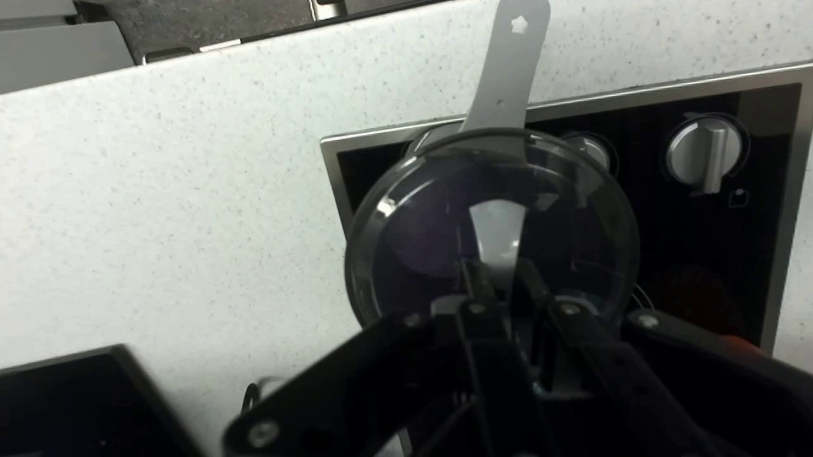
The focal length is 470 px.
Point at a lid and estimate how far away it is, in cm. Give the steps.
Position in the image: (498, 195)
Edge pixels: (350, 229), (634, 219)
Apparent size = sqrt((634 - 350)**2 + (229 - 219)**2) = 284 px
Actual size ~ 10.8 cm
Depth = focal length * actual size / apparent size = 470 * 10.8 / 284 = 17.9 cm
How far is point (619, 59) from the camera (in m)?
0.274
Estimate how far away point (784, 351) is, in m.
0.350
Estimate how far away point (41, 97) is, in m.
0.332
